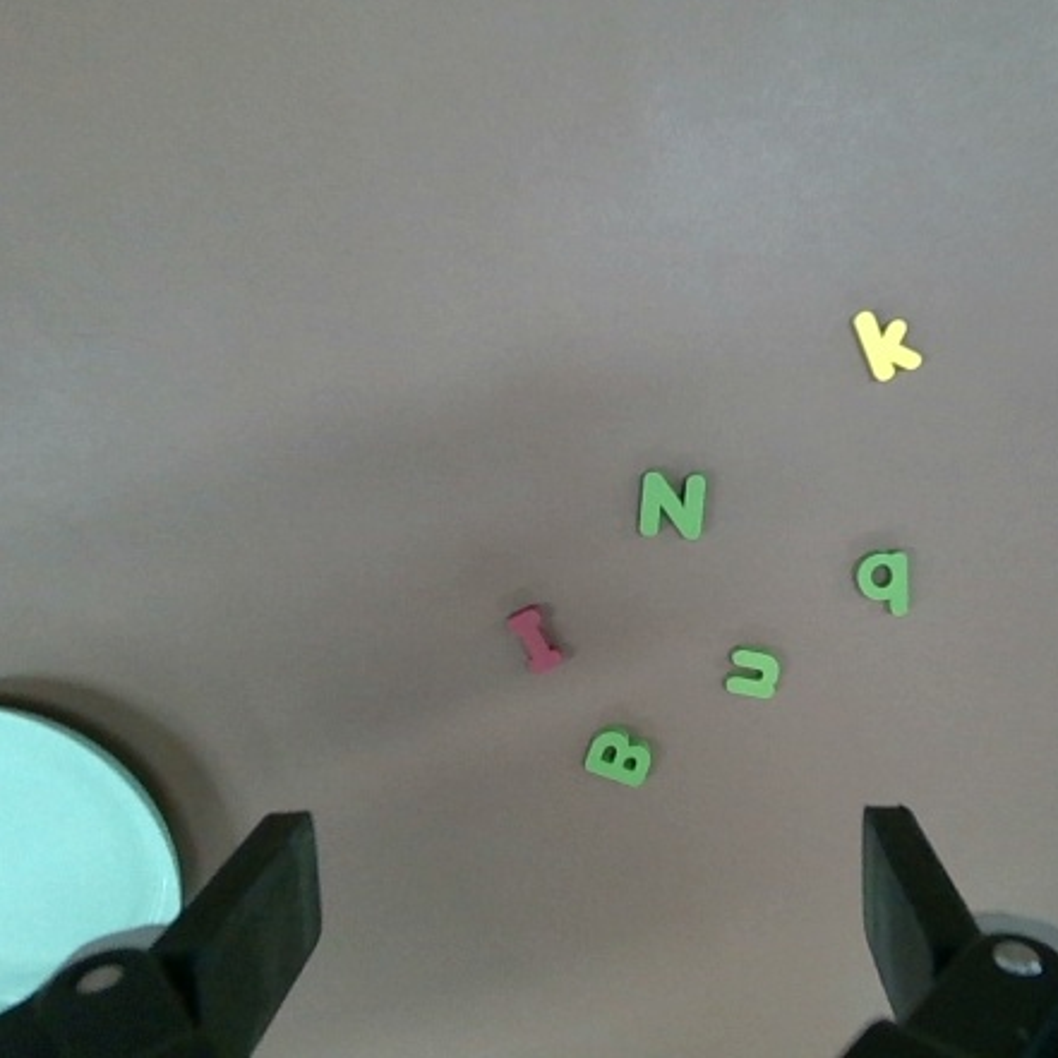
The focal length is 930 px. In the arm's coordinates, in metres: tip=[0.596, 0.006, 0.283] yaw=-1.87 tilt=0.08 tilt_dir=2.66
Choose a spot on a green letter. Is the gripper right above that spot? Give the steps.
Green letter: at (687, 507)
Spot straight below the gripper: (632, 491)
Error right in the picture ≈ 0.026 m
Error up in the picture ≈ -0.007 m
Picture right, in the arm's axes = (cos(yaw), sin(yaw)) = (cos(-1.87), sin(-1.87)) = (-0.295, -0.956)
Picture up, in the arm's axes = (-sin(yaw), cos(yaw)) = (0.956, -0.295)
Move = error right × picture right + error up × picture up = 0.026 × (-0.295, -0.956) + (-0.007) × (0.956, -0.295) = (-0.014, -0.023) m
New position = tip + move = (0.596, 0.006) + (-0.014, -0.023) = (0.582, -0.017) m
Distance to move = √((-0.014)² + (-0.023)²) = 0.027 m
Lined up (within 0.02 m)? 0.027 ≥ 0.02, so no
